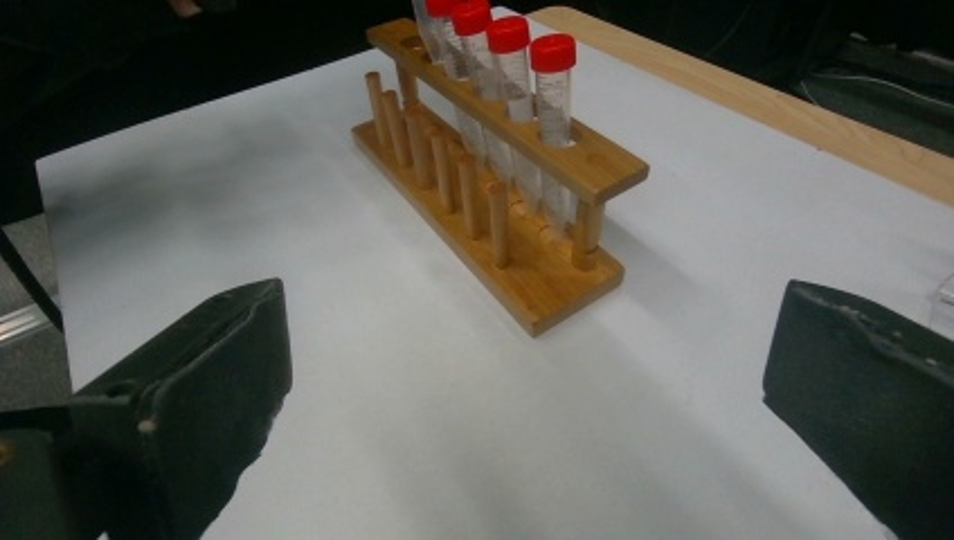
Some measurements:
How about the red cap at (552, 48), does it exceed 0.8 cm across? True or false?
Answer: true
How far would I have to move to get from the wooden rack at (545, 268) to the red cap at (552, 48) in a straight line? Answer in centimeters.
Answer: 11.9
